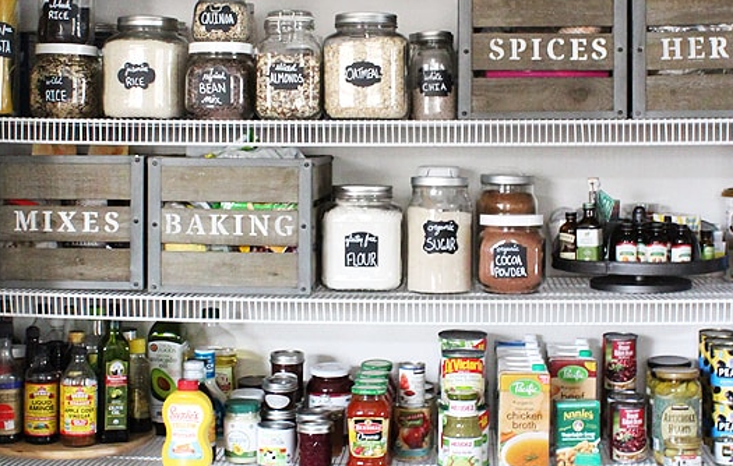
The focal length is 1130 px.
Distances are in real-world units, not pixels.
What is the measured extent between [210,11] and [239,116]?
0.21 meters

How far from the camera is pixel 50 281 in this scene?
2.23 m

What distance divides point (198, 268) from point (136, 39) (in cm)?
46

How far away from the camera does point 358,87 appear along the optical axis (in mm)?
2130

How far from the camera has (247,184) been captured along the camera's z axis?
7.15 feet

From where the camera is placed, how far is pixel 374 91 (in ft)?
6.99

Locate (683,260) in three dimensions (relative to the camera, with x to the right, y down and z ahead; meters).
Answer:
(0.61, 0.05, 2.15)

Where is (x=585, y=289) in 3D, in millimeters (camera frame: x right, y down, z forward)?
(442, 114, 2265)

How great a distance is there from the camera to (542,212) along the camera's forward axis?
2.41 metres

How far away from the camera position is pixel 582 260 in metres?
2.20

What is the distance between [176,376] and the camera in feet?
7.81

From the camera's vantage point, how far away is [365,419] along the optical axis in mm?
2119

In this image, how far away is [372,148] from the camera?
242 cm

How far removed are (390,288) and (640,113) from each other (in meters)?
0.58

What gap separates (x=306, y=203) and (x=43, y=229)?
20.7 inches

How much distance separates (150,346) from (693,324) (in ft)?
3.66

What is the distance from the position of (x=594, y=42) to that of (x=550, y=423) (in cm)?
76

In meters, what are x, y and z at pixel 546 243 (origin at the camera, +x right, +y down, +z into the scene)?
(0.39, 0.02, 2.41)
